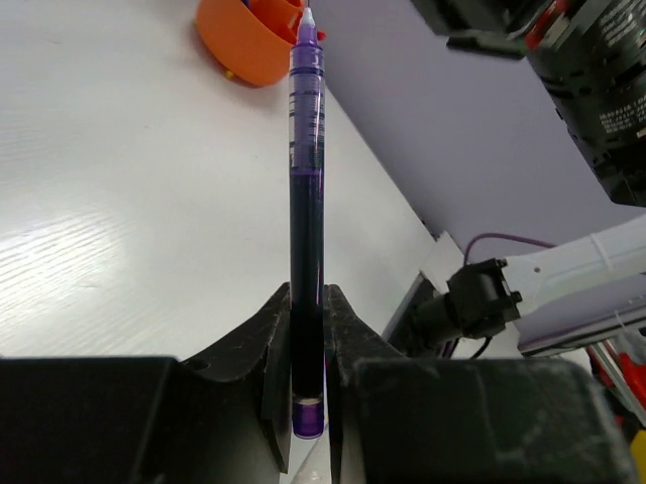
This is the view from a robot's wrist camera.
Query: Depth reading at the pen seen at <306, 161>? (in inches) Reply in plain English.
Result: I'd say 4.1 inches.
Query: Depth reading at pixel <599, 159>? (in inches) Reply in plain English.
Result: I'd say 9.6 inches.
Query: Depth reading at pixel <435, 293>? (in inches) Reply in plain English.
Result: I'd say 25.4 inches.
Query: Depth reading at pixel <359, 254>? (in inches) Reply in plain English.
Result: I'd say 22.1 inches.
